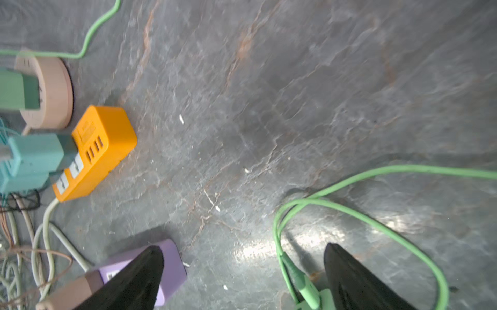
Spin the picture a full turn in its own plane. Which side of the purple power strip is the round beige socket hub on then, left or right? Return JSON. Answer: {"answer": "left"}
If the photo is cropped starting at the lower edge, would the purple power strip be removed before the round beige socket hub? Return JSON. Answer: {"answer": "yes"}
To drag the round beige socket hub away from the centre of the photo, which way should it be pulled, left or right? Return JSON. Answer: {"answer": "left"}
If this photo were rotated 180 degrees, which would then sit nearer the bottom edge, the round beige socket hub or the purple power strip? Return JSON. Answer: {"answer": "the round beige socket hub"}
Bucketing x into two bins where bin 0 is the right half, which does the purple power strip fall in, column 1 or column 0? Return JSON. Answer: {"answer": "column 1"}
